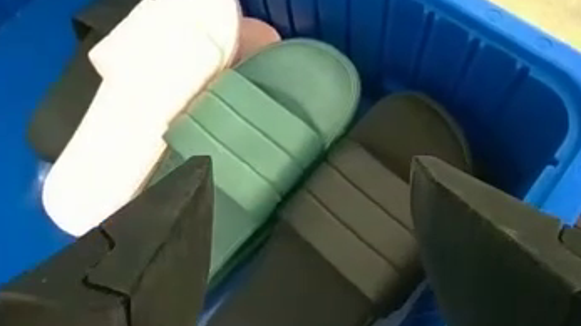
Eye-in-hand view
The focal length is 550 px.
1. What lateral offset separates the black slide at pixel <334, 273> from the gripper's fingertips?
Right by 2.8 centimeters
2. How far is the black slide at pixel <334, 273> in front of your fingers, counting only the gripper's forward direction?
Roughly 19.2 centimeters
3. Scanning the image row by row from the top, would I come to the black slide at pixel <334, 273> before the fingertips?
No
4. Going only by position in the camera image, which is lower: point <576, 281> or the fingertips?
Point <576, 281>
